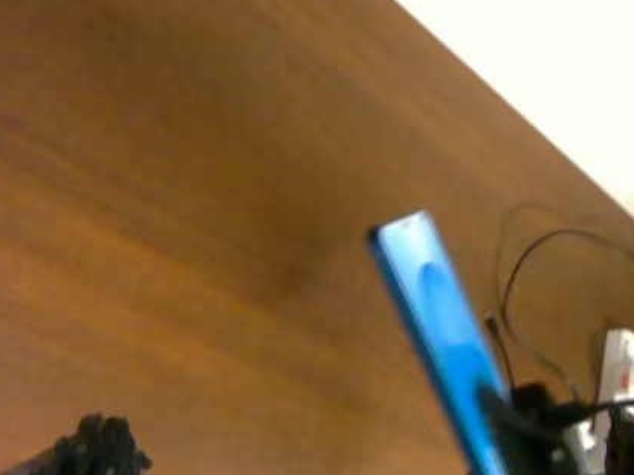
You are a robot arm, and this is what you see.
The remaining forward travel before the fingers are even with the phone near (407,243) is 15.6 centimetres.
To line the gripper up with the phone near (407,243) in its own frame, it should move 1.6 centimetres to the right and 2.5 centimetres down.
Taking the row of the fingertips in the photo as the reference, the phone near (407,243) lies above it.
